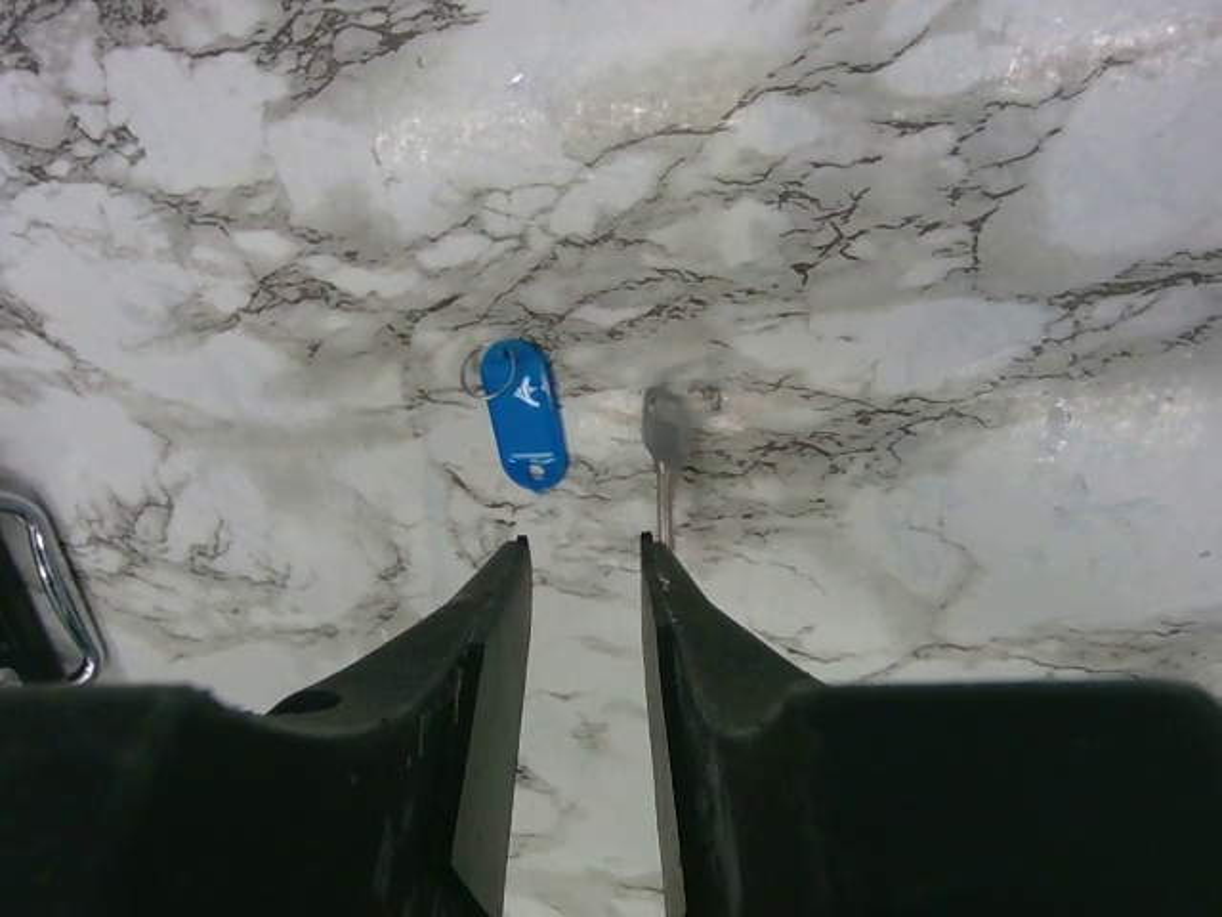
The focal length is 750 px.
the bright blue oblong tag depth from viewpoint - 22.6 cm.
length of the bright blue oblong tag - 4.9 cm.
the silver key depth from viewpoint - 22.1 cm.
